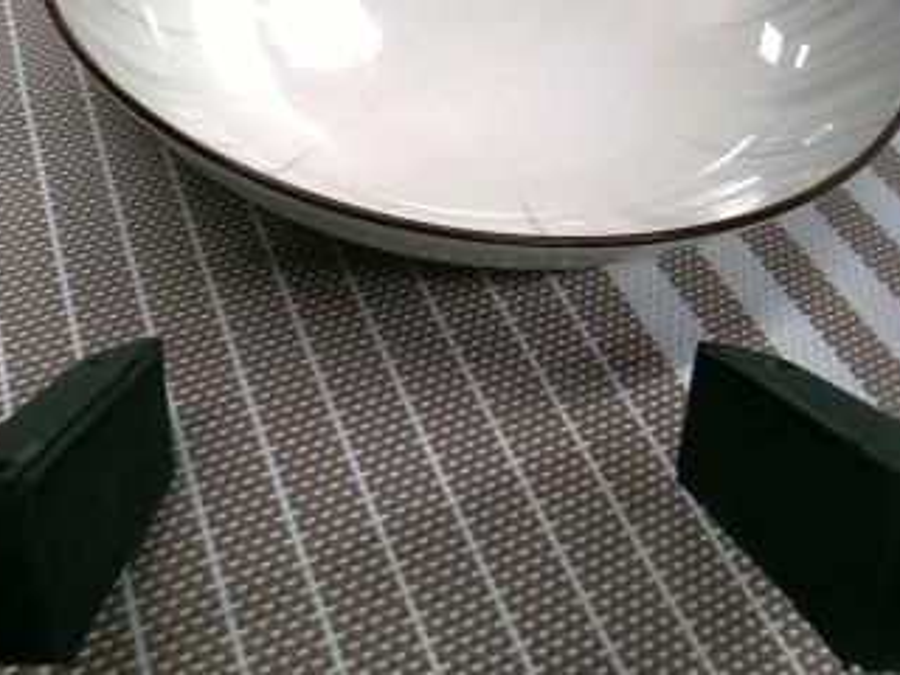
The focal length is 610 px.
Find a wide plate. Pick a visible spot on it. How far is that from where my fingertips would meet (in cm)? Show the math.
Where the fingertips would meet: at (423, 378), depth ≈ 11.4 cm
Wide plate: at (507, 113), depth ≈ 13.5 cm
Ahead = object depth - fingertip depth = 13.5 - 11.4 = 2.1 cm
Right of the fingertips ≈ 2.1 cm
Down from the fingertips ≈ -5.7 cm
Total distance = sqrt(ahead^2 + right^2 + down^2) = sqrt(2.1^2 + 2.1^2 + (-5.7)^2) = 6.4 cm
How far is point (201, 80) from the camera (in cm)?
12.8
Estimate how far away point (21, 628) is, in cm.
6.1
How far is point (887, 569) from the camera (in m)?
0.06
